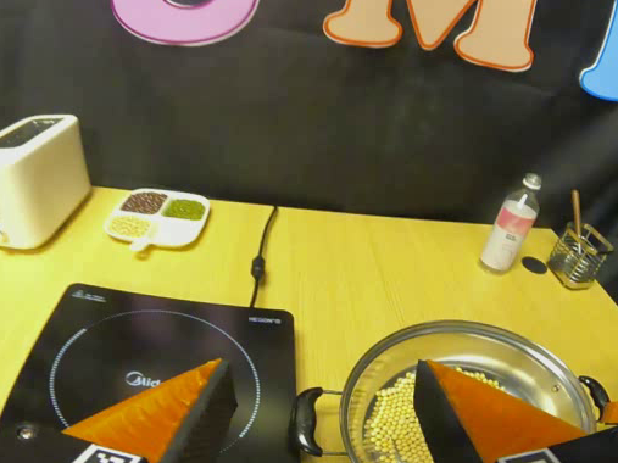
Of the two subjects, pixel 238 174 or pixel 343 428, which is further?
pixel 238 174

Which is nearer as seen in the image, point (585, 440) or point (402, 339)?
point (585, 440)

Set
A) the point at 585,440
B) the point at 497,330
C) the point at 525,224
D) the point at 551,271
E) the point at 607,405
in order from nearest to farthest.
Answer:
the point at 585,440 → the point at 607,405 → the point at 497,330 → the point at 525,224 → the point at 551,271

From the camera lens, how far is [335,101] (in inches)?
22.95

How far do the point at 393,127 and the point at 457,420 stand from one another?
0.575 metres

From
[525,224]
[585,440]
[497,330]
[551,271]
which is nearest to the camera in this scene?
[585,440]

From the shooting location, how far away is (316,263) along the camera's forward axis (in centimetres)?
57.0

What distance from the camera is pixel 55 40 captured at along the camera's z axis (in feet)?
1.633

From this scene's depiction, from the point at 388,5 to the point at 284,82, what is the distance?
8.27 inches

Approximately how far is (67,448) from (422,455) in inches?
11.76

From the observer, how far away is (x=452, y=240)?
2.197 ft

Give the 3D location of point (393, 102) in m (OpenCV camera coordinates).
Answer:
(0.134, -0.232, 0.580)

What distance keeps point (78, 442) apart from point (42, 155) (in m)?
0.549

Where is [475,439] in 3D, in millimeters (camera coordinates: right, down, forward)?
(47, 69, 90)

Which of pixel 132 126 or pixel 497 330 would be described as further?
pixel 132 126

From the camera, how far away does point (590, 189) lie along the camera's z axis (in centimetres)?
63.8

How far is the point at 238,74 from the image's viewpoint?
55.7 cm

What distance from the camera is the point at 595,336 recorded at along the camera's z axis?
0.460 metres

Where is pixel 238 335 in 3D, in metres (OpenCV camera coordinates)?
(-0.069, 0.116, 0.365)

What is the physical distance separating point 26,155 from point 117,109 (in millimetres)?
211

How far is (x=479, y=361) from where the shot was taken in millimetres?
380

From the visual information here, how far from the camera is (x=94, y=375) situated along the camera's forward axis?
0.288 m

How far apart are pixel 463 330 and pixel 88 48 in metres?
0.727
